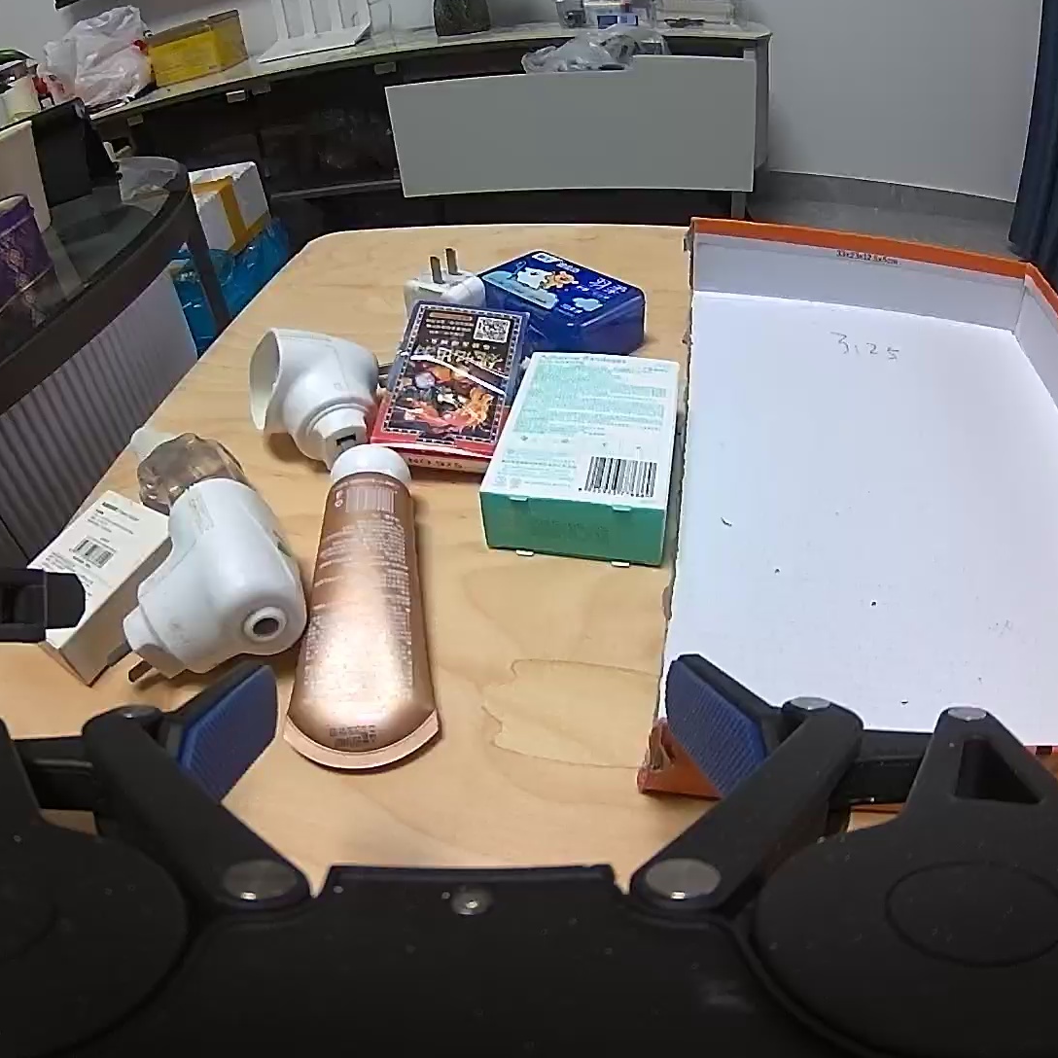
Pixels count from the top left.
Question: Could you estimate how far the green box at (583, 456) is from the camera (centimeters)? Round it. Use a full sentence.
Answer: From the lens, the green box at (583, 456) is about 28 centimeters away.

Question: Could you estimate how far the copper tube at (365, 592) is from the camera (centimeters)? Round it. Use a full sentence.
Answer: From the lens, the copper tube at (365, 592) is about 25 centimeters away.

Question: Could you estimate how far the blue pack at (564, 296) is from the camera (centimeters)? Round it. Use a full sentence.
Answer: From the lens, the blue pack at (564, 296) is about 37 centimeters away.

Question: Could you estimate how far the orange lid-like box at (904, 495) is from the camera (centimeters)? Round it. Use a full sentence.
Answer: From the lens, the orange lid-like box at (904, 495) is about 28 centimeters away.

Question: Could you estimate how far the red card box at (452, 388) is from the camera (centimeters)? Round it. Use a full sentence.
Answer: From the lens, the red card box at (452, 388) is about 33 centimeters away.

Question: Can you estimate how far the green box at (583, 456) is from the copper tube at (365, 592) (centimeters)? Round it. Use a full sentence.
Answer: The segment joining the copper tube at (365, 592) and the green box at (583, 456) has a length of 10 centimeters.

